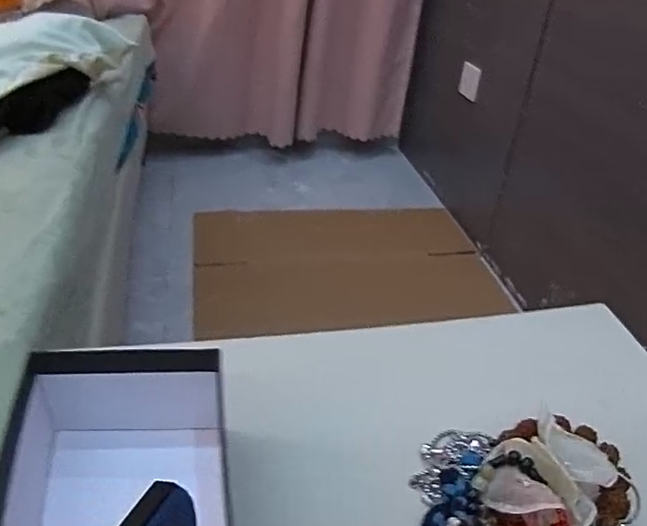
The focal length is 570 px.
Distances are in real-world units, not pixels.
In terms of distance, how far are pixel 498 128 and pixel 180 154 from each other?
0.969 m

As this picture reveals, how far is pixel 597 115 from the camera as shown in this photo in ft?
3.008

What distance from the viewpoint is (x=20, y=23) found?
0.751 meters

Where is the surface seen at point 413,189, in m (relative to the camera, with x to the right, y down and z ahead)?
(0.259, -0.216, 1.651)

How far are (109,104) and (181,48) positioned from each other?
0.767m

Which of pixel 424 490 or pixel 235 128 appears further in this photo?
pixel 235 128

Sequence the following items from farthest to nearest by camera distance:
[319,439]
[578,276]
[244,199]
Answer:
[244,199], [578,276], [319,439]

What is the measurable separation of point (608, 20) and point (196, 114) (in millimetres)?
1166

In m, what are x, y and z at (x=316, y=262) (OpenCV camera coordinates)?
(-0.017, -0.002, 1.277)

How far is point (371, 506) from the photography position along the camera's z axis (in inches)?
10.79

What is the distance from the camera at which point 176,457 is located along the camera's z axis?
0.943ft

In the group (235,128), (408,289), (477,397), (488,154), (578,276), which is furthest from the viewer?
(235,128)

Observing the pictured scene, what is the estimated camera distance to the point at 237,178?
5.315 ft

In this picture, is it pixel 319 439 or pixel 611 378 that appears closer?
pixel 319 439

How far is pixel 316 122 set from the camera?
67.69 inches

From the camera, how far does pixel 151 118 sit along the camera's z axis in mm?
1624

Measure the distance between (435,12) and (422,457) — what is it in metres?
1.561

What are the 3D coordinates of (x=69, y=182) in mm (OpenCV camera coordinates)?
(-284, -94, 591)

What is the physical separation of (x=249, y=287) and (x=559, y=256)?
62.8 centimetres

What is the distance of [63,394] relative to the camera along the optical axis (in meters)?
0.278

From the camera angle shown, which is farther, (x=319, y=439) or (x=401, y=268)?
(x=401, y=268)

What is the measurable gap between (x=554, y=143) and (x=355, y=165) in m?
0.797

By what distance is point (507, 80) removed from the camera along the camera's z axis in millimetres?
1210
